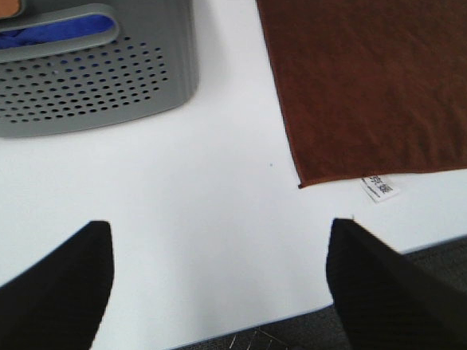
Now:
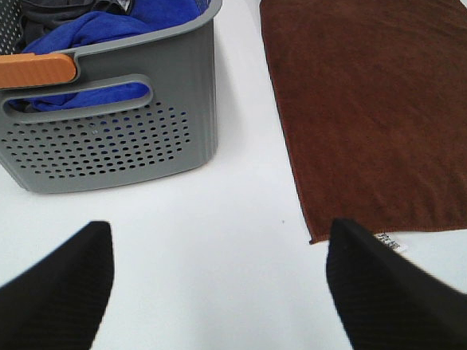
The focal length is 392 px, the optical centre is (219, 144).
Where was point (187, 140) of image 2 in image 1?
[164, 79]
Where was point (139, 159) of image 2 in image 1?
[112, 100]
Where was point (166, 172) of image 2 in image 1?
[144, 113]
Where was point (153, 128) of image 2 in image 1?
[124, 67]
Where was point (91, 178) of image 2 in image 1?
[58, 121]
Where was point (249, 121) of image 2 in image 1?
[232, 52]
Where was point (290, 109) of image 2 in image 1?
[278, 37]
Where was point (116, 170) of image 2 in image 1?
[86, 112]
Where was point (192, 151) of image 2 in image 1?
[171, 89]
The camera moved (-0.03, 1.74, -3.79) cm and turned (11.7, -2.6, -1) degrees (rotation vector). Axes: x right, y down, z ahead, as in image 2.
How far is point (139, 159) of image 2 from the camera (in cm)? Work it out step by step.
Same point in image 1: (112, 100)
Lens distortion: small
Without the rotation = (112, 100) rotated by (-11.7, 2.6, 1) degrees = (131, 179)
Disparity in y = 179 - 159 = 20 px
Pixels from centre = 179 - 144 = 35 px
Depth = (focal length × move down - pixels from centre × move ahead) / disparity = (392 × 1.74 - 35 × (-3.79)) / 20 = (682.08 - (-132.65)) / 20 = 814.73 / 20 = 40.7 cm
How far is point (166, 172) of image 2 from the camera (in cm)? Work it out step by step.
Same point in image 1: (144, 113)
Lens distortion: small
Without the rotation = (144, 113) rotated by (-11.7, 2.6, 1) degrees = (162, 192)
Disparity in y = 192 - 172 = 20 px
Pixels from centre = 192 - 144 = 48 px
Depth = (focal length × move down - pixels from centre × move ahead) / disparity = (392 × 1.74 - 48 × (-3.79)) / 20 = (682.08 - (-181.92)) / 20 = 864 / 20 = 43.2 cm
